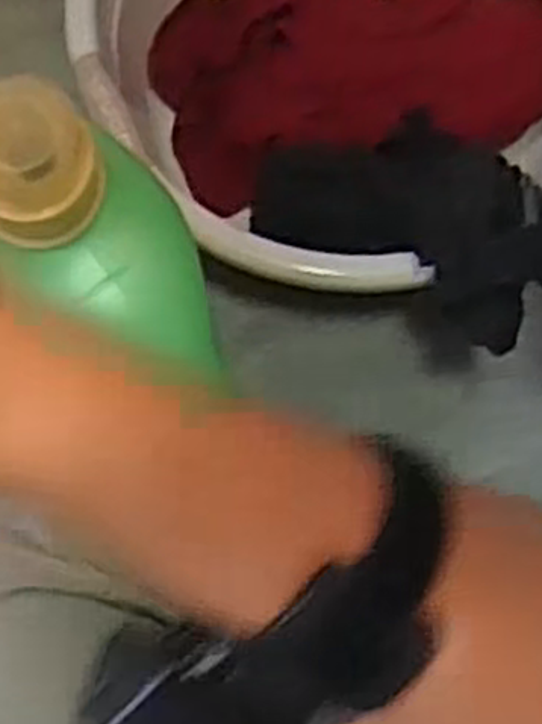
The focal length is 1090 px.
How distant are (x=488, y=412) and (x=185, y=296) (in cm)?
34.3

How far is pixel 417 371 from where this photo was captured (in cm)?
83.7

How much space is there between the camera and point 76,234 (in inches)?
21.49

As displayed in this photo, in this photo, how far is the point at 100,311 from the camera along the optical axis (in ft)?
1.79

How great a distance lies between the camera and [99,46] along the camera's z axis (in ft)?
2.45

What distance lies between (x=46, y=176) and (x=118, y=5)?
33.3 centimetres

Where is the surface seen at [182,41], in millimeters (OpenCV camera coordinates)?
(-72, -241, 899)

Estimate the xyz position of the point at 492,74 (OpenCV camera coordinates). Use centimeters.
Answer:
(15.8, -20.3, 87.8)

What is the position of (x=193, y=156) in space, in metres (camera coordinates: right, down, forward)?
(-0.062, -0.152, 0.872)

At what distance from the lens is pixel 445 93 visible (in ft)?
2.91

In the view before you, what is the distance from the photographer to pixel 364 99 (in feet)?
2.93

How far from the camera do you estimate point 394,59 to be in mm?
886

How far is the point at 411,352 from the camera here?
83.7cm

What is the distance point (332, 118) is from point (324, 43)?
53mm

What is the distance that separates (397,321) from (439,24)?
219 millimetres

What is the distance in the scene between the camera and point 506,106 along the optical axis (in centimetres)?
88.1
